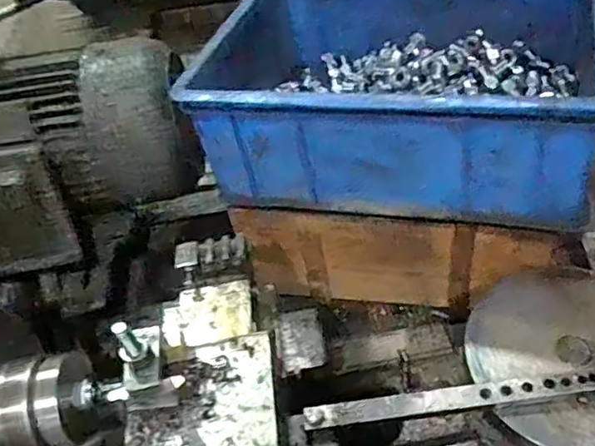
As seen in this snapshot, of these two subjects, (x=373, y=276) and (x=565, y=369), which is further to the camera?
(x=373, y=276)

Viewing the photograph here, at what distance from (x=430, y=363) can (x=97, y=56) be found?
1.589ft

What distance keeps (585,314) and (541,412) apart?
0.12m

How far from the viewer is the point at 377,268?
0.69m

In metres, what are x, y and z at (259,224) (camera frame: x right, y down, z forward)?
(-0.042, 0.001, 0.682)

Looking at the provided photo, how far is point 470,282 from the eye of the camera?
66.4 cm

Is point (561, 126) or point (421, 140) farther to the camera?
point (421, 140)

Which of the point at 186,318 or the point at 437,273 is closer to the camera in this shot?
the point at 186,318

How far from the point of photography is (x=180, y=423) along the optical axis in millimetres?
463

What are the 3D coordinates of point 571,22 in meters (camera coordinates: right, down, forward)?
(0.316, -0.233, 0.657)

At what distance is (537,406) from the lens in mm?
474

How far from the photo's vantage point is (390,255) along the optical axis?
67.1 centimetres

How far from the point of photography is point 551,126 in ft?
1.56

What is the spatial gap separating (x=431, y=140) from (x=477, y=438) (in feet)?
0.88

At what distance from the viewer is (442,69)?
24.77 inches

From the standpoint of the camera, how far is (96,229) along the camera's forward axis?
0.75m

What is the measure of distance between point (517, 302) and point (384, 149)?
0.638 feet

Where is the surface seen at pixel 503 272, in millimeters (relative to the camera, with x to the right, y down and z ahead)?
(228, 55, 638)

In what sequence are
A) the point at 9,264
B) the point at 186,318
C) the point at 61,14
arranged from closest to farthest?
the point at 186,318 < the point at 9,264 < the point at 61,14

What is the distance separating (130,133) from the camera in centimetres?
67.8

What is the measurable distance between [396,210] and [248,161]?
160mm

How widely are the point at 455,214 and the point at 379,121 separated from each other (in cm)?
13.0

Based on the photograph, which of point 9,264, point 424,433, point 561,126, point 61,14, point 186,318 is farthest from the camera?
point 61,14
